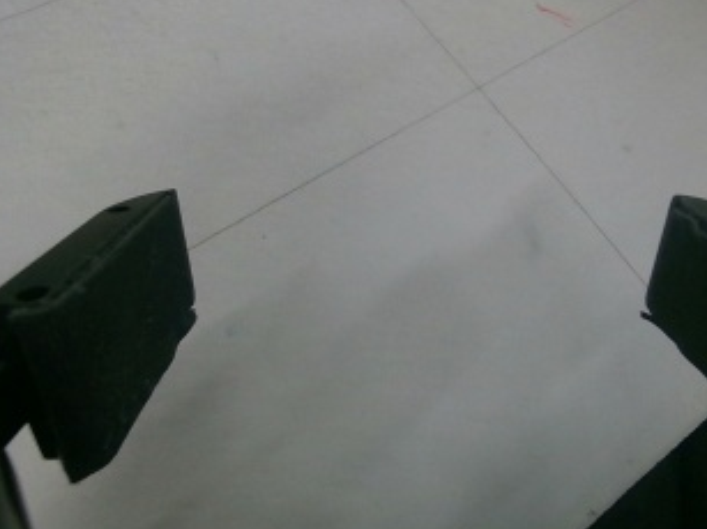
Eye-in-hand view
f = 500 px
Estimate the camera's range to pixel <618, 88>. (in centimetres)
15.2 cm

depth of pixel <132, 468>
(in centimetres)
11.4 cm

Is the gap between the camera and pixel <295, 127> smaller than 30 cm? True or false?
true

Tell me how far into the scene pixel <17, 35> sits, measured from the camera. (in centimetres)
15.2 cm

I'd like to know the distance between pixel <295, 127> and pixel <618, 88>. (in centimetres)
10.2 cm

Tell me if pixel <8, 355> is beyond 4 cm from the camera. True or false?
true

